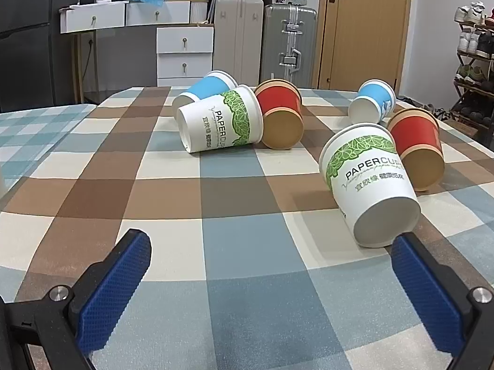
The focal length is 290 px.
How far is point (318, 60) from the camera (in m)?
2.356
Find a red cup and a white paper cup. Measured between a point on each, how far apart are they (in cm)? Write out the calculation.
Red cup: at (414, 130), depth ≈ 29.1 cm
White paper cup: at (365, 174), depth ≈ 19.8 cm
Offset in the image plane ≈ 9.9 cm
Depth offset = 29.1 - 19.8 = 9.3 cm
Distance = sqrt(offset in the image plane^2 + depth offset^2) = sqrt(9.9^2 + 9.3^2) = 13.6 cm
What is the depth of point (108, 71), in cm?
188.3
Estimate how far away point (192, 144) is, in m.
0.310
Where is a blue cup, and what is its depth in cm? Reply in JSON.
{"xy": [216, 83], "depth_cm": 40.1}
